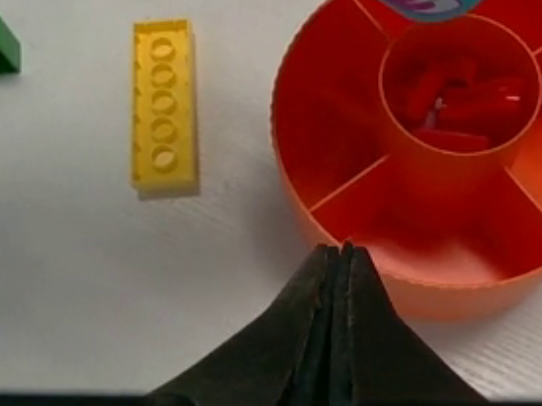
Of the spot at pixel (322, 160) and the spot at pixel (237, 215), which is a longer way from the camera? The spot at pixel (237, 215)
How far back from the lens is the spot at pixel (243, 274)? 39.0 centimetres
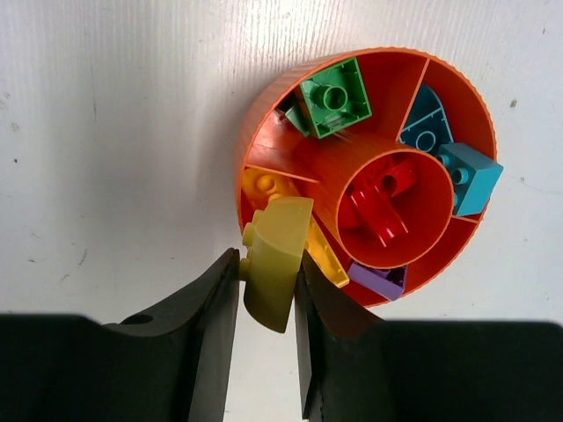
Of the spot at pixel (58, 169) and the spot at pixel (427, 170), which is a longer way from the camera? The spot at pixel (58, 169)
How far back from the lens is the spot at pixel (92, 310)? 28.7 centimetres
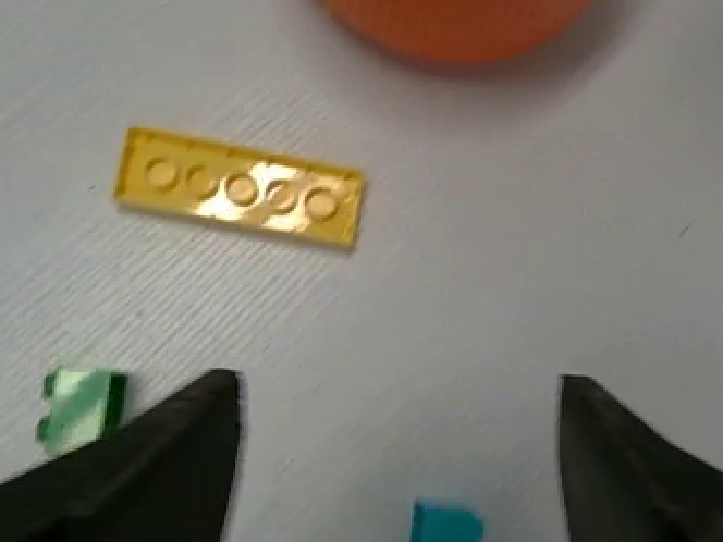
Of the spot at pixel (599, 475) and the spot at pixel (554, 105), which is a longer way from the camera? The spot at pixel (554, 105)
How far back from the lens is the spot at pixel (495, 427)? 35.0 centimetres
